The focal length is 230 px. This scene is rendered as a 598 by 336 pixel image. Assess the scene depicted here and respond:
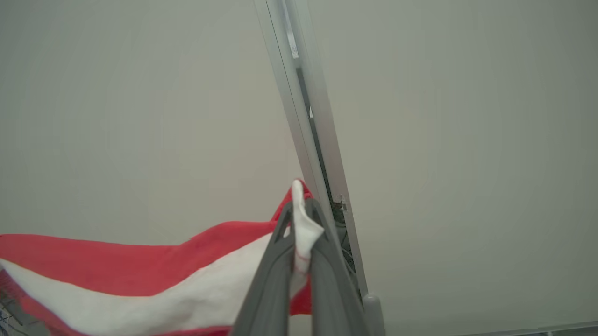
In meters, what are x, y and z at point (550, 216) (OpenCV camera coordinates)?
(0.374, 0.044, 0.323)

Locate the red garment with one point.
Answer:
[117,255]

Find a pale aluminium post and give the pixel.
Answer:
[306, 116]

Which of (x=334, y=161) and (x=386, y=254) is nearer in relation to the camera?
(x=334, y=161)

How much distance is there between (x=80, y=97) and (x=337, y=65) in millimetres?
421

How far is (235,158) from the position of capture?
0.38 m

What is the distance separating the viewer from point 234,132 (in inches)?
14.13

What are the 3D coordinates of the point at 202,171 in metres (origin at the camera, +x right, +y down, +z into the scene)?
(-0.162, -0.025, 0.394)

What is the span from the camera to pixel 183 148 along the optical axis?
1.258 ft

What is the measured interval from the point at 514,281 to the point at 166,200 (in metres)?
0.63

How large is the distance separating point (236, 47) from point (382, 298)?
0.49 meters

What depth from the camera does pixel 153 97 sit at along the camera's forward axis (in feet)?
1.18

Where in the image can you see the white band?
[154,298]

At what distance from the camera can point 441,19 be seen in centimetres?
26.0

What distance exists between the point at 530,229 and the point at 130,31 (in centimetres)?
66.5

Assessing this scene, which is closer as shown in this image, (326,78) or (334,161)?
(326,78)

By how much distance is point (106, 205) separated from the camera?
45.3 centimetres

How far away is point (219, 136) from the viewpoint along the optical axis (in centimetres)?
36.6

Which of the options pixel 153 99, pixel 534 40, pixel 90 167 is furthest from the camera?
pixel 90 167

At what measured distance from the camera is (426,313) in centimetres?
43.5

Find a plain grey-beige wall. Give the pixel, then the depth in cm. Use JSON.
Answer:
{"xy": [467, 140], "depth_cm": 30.5}
